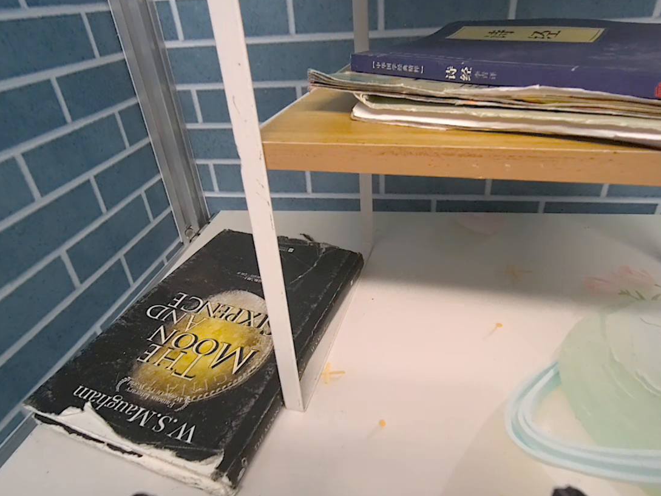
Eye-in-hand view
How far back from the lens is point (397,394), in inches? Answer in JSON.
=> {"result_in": 10.2}
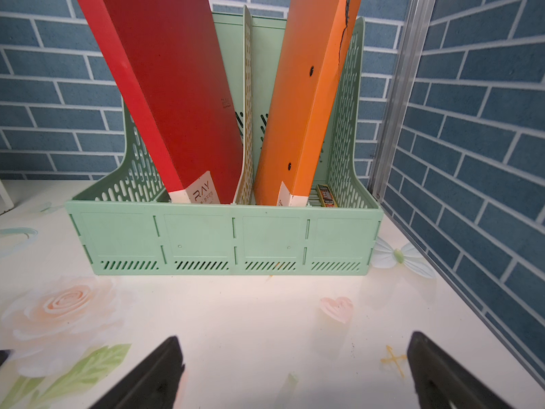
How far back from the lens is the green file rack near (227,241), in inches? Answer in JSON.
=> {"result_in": 10.2}
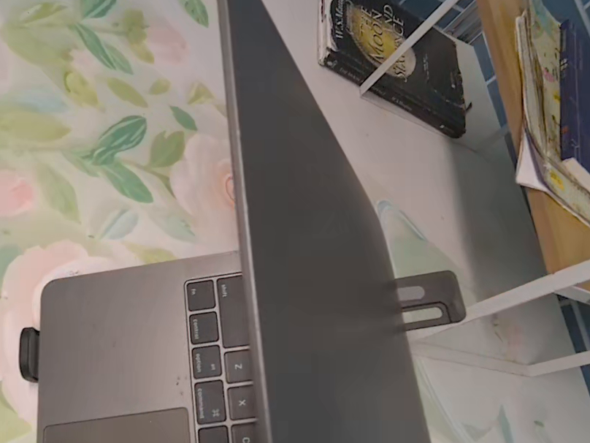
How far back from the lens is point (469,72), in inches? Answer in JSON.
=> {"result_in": 32.2}
